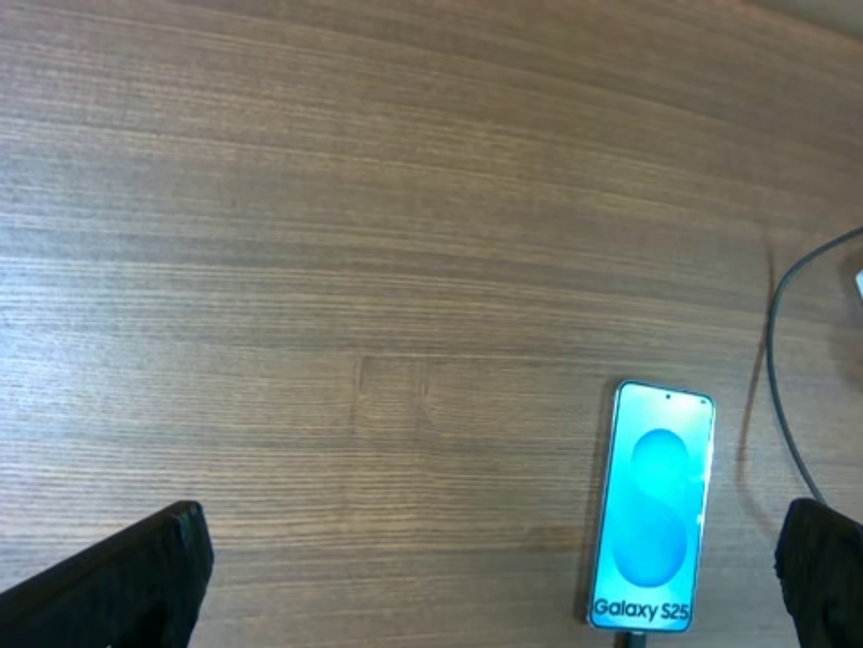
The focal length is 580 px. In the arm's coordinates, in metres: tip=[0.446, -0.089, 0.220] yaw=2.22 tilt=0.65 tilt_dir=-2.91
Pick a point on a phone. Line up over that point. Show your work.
Phone: at (658, 470)
Going straight down, the gripper lands at: (368, 438)
Offset right in the image ~ 0.178 m
Offset up in the image ~ -0.021 m
Image right, in the arm's axes = (cos(yaw), sin(yaw)) = (cos(2.22), sin(2.22)) = (-0.605, 0.797)
Image up, in the arm's axes = (-sin(yaw), cos(yaw)) = (-0.797, -0.605)
Move = offset right * image right + offset up * image up = 0.178 * (-0.605, 0.797) + (-0.021) * (-0.797, -0.605) = (-0.091, 0.155) m
Target = tip + move = (0.446, -0.089) + (-0.091, 0.155) = (0.355, 0.066) m
Distance to move = sqrt((-0.091)**2 + 0.155**2) = 0.180 m
Lined up already (within 0.02 m)? 0.180 >= 0.02, so no
